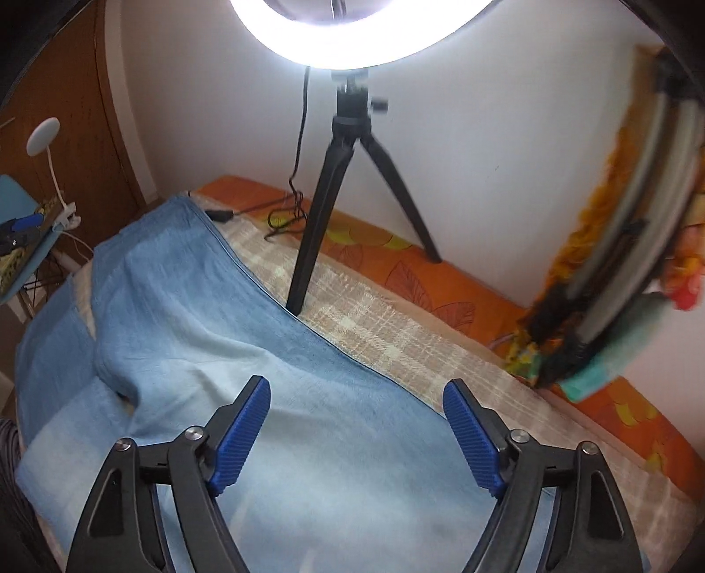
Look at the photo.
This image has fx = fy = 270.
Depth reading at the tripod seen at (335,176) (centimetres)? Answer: 17.8 centimetres or so.
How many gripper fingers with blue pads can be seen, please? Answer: Two gripper fingers.
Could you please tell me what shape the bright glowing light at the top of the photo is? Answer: The bright light is shaped like a ring.
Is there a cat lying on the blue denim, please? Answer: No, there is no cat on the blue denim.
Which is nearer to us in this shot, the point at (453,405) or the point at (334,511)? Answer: The point at (453,405), it seems.
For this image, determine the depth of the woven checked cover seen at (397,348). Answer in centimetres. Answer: 21.3 centimetres from the camera.
